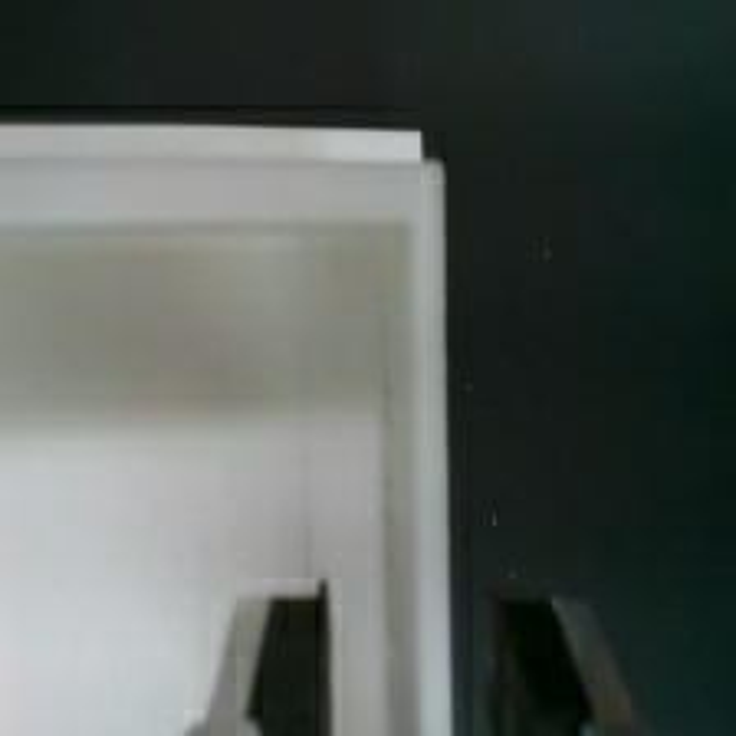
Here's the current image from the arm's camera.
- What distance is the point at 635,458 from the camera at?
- around 20.6 cm
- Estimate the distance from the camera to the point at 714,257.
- around 21.1 cm
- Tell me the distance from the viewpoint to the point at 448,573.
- around 17.5 cm
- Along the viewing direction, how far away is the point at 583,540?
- around 20.3 cm
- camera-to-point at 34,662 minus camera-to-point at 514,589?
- around -2.9 cm
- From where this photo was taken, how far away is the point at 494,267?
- around 19.5 cm
